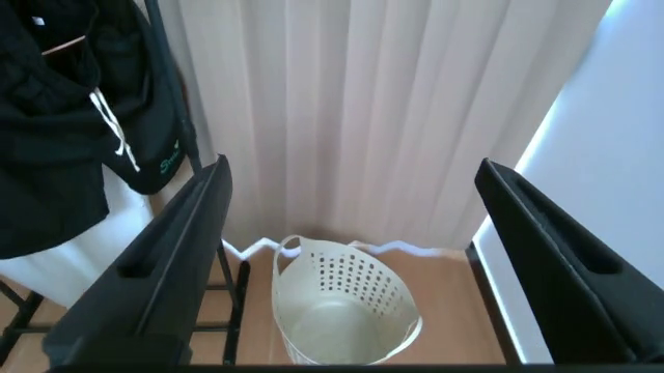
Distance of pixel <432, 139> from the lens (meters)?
1.05m
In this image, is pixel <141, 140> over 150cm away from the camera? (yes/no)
No
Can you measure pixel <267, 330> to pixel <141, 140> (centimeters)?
74cm
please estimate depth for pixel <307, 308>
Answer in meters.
1.06m
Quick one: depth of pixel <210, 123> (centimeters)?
97cm
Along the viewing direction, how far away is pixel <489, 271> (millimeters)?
1223mm
